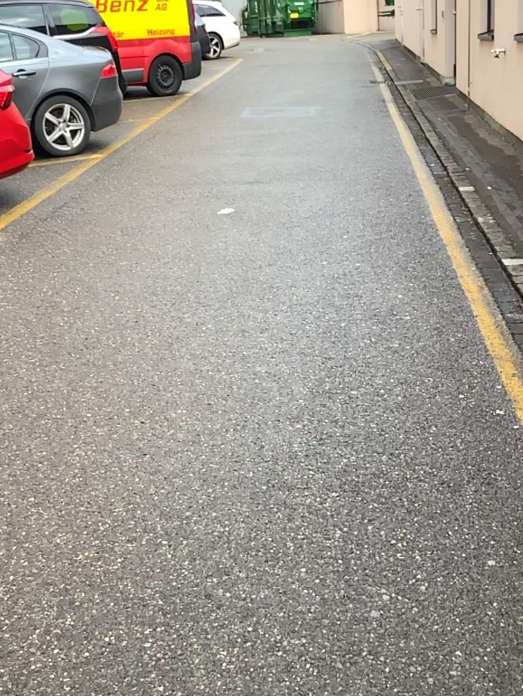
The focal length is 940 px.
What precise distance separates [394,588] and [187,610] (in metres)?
0.57

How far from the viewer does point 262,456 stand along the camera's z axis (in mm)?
3356

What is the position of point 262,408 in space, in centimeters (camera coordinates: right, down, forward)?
(0, 24, 375)

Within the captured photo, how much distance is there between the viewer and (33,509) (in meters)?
3.08

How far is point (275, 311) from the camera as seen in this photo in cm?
479

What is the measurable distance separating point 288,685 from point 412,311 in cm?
273

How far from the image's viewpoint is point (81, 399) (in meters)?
3.93

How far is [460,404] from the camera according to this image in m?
3.69

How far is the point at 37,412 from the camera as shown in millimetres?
3821

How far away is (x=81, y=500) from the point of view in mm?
3112

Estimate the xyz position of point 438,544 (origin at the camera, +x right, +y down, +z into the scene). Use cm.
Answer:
(53, 59, 277)

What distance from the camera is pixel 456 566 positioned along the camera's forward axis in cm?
265

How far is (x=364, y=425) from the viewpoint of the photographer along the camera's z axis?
3548 millimetres

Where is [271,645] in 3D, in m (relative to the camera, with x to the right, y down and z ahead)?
(0.02, 0.76, 2.37)
